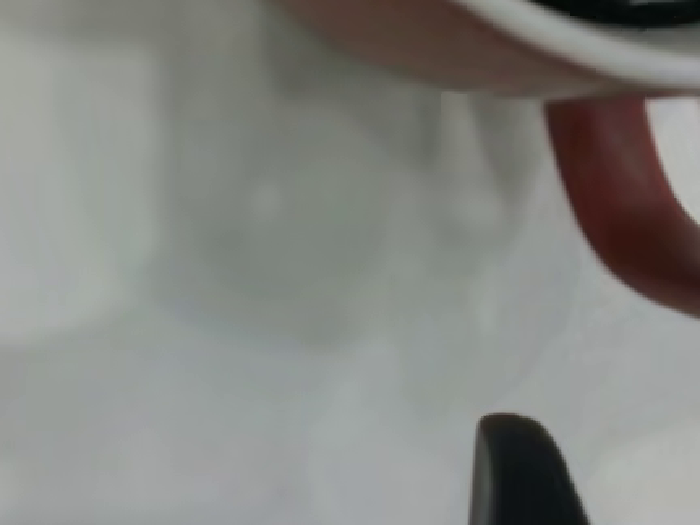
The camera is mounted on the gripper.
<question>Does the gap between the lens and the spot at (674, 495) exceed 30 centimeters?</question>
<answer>No</answer>
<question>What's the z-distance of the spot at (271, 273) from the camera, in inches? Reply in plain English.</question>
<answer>Seen from the camera, the spot at (271, 273) lies at a depth of 7.5 inches.</answer>
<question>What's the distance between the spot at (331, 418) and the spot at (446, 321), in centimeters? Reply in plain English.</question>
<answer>The distance separating the spot at (331, 418) and the spot at (446, 321) is roughly 3.1 centimeters.</answer>
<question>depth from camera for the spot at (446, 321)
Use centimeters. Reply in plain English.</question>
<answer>Relative to the camera, the spot at (446, 321) sits at a depth of 20.0 centimeters.</answer>
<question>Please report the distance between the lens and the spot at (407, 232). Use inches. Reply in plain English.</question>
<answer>Relative to the camera, the spot at (407, 232) sits at a depth of 7.6 inches.</answer>
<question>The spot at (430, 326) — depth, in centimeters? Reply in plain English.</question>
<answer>The estimated depth of the spot at (430, 326) from the camera is 20.0 centimeters.</answer>
